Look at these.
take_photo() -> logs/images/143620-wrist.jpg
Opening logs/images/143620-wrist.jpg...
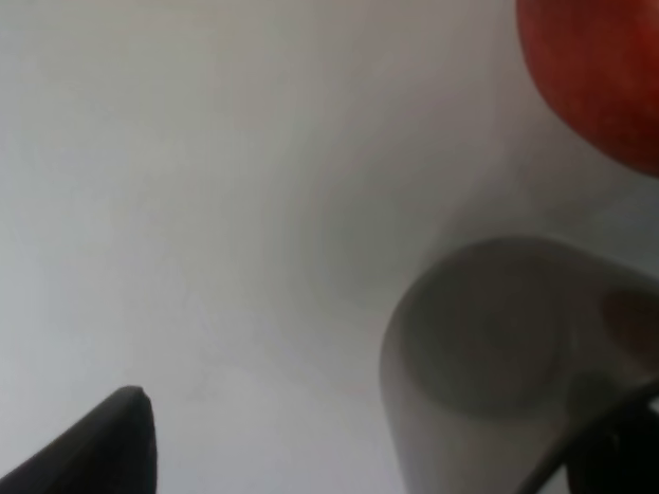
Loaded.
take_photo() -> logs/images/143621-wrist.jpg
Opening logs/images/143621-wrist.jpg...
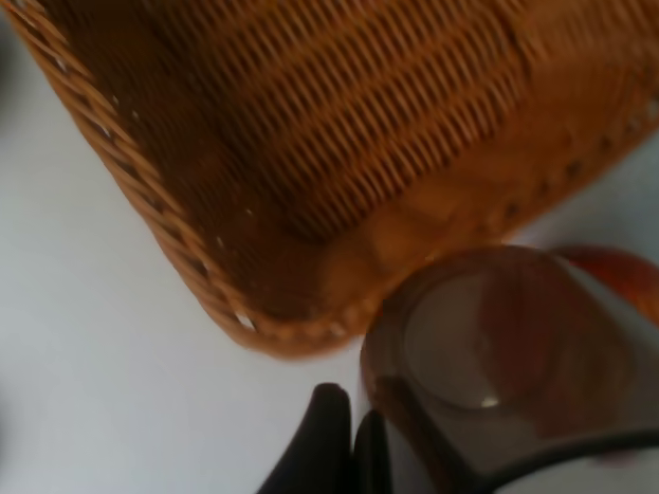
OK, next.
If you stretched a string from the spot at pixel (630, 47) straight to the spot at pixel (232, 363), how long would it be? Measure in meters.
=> approx. 0.202 m
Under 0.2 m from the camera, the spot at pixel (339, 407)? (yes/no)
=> yes
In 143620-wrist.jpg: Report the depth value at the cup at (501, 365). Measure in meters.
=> approx. 0.173 m
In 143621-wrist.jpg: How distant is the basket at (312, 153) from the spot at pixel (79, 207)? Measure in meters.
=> approx. 0.106 m
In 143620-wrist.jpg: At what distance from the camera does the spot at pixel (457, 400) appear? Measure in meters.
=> approx. 0.174 m
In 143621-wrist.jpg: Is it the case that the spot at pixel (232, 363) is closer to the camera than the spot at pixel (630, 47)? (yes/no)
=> no
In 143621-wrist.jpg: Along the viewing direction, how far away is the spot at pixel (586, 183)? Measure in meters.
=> approx. 0.216 m
